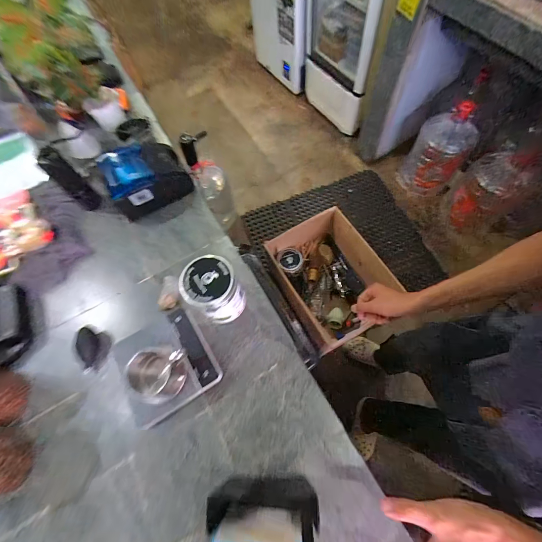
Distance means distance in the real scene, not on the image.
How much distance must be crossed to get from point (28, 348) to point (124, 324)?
19.9 cm

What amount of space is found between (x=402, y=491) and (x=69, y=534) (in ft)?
3.98

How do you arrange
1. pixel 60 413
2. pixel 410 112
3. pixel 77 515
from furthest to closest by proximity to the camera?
pixel 410 112 → pixel 60 413 → pixel 77 515

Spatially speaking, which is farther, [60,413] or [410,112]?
[410,112]

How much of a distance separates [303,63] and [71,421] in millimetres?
2667

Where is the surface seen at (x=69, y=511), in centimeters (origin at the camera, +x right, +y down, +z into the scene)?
(-32.6, 38.8, 44.9)

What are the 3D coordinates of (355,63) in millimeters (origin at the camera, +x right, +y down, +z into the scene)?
(520, -1282, 1711)

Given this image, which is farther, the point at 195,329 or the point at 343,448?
the point at 195,329

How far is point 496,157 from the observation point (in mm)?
1404

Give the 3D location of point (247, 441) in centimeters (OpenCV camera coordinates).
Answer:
(-4.1, 29.1, 47.2)

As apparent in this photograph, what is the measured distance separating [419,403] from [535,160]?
1220 mm

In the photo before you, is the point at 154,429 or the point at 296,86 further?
the point at 296,86

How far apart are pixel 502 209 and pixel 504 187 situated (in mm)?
182

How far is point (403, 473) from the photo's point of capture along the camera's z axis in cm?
117.7

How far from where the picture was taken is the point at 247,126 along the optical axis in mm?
2237

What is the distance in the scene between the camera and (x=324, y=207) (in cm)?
182.3

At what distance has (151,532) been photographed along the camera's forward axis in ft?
1.45

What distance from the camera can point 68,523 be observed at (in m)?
0.44

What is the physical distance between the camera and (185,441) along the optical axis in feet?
1.58

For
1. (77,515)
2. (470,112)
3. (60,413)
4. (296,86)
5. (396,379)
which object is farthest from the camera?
(296,86)

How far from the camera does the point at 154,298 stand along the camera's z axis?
579 mm

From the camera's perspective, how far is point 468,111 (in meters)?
1.45

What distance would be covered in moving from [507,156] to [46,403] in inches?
76.82
